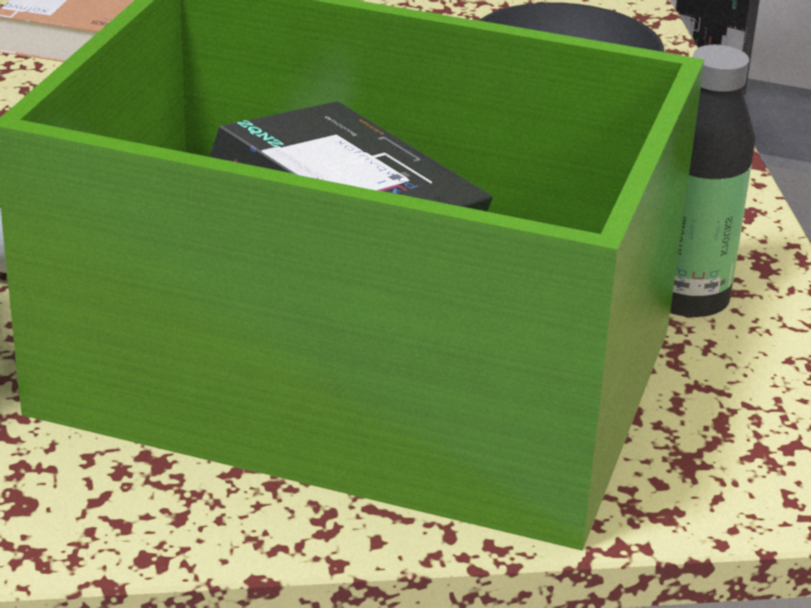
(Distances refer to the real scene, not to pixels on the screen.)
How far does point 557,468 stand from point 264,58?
0.306 meters

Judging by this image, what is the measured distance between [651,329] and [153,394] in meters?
0.262

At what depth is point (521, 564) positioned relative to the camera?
0.865m

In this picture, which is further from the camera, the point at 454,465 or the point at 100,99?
the point at 100,99

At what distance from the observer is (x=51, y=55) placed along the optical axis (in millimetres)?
1295

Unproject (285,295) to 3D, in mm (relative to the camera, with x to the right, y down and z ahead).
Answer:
(-56, -4, 852)

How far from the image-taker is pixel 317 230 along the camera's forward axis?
0.826 metres

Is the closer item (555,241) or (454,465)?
(555,241)

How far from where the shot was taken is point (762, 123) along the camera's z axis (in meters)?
2.139

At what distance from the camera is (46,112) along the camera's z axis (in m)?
0.884

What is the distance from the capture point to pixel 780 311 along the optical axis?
1.055 meters

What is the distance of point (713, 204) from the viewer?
1.005 m

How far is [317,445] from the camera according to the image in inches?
35.18

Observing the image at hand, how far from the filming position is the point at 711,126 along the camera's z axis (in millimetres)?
985

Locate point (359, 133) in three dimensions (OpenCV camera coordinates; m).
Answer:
(-0.024, -0.090, 0.960)

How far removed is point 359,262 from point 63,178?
5.84 inches

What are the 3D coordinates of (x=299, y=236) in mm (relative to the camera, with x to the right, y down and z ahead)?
(-48, -31, 831)

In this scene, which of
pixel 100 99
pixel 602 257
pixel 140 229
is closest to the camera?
pixel 602 257

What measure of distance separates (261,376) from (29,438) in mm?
137

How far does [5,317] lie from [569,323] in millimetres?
366

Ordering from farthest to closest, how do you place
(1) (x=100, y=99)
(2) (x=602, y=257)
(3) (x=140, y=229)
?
(1) (x=100, y=99), (3) (x=140, y=229), (2) (x=602, y=257)

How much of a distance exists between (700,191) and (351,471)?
260 mm
